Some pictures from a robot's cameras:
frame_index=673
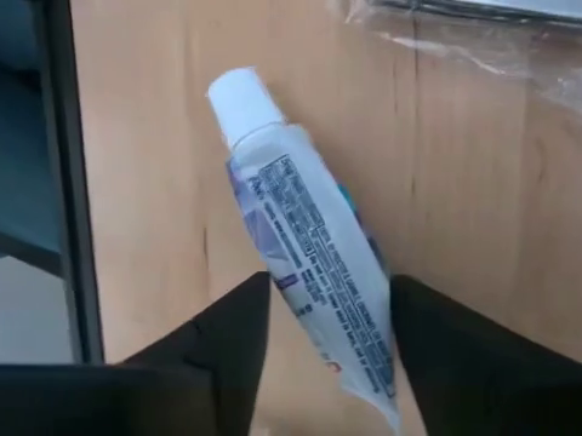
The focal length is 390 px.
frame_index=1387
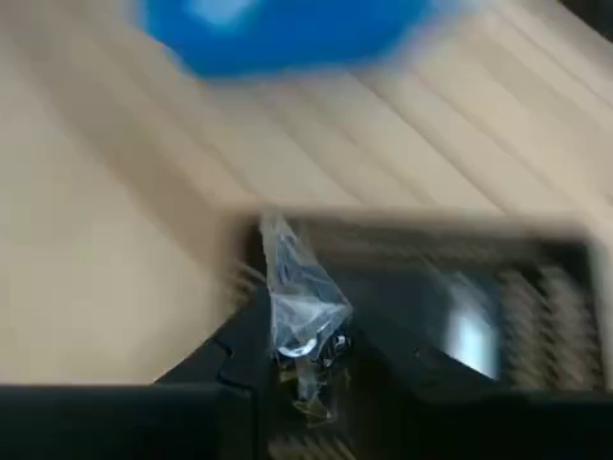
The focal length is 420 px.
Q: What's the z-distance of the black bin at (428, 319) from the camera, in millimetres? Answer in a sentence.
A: Measured from the camera, the black bin at (428, 319) is 212 millimeters away.
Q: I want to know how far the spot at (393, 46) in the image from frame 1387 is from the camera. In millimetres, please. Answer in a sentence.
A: Along the camera's viewing axis, the spot at (393, 46) in the image from frame 1387 is 217 millimeters out.
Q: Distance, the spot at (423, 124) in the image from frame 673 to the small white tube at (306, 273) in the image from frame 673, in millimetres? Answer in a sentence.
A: Measured in 3D, the distance from the spot at (423, 124) in the image from frame 673 to the small white tube at (306, 273) in the image from frame 673 is 44 millimeters.
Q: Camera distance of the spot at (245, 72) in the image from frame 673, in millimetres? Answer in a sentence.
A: The distance from the camera to the spot at (245, 72) in the image from frame 673 is 98 millimeters.
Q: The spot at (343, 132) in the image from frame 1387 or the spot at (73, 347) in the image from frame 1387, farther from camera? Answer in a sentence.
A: For the spot at (343, 132) in the image from frame 1387 versus the spot at (73, 347) in the image from frame 1387, the deeper object is the spot at (343, 132) in the image from frame 1387.
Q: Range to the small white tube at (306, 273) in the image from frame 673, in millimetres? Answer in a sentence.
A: Measured from the camera, the small white tube at (306, 273) in the image from frame 673 is 89 millimeters away.
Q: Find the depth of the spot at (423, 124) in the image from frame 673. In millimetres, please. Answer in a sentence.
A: From where the picture was taken, the spot at (423, 124) in the image from frame 673 is about 92 millimeters away.
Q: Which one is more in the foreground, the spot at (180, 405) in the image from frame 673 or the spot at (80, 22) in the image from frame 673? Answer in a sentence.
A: Comparing how far the spot at (180, 405) in the image from frame 673 and the spot at (80, 22) in the image from frame 673 are from the camera, the nearer is the spot at (180, 405) in the image from frame 673.
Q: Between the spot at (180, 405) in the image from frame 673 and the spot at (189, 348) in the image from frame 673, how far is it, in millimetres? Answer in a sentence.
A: The direct distance between the spot at (189, 348) in the image from frame 673 and the spot at (180, 405) in the image from frame 673 works out to 18 millimeters.
